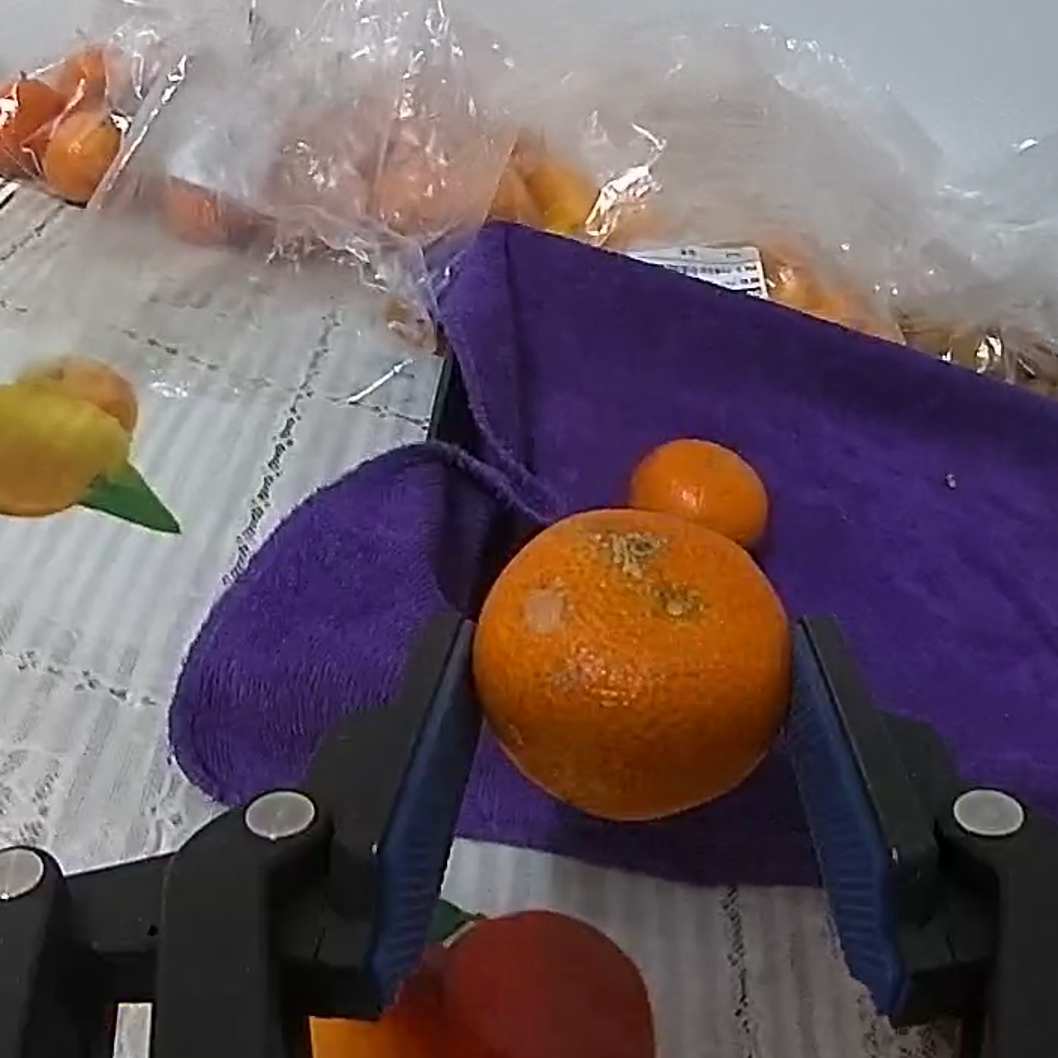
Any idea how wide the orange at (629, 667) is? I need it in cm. 3.7
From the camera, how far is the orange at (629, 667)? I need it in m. 0.099
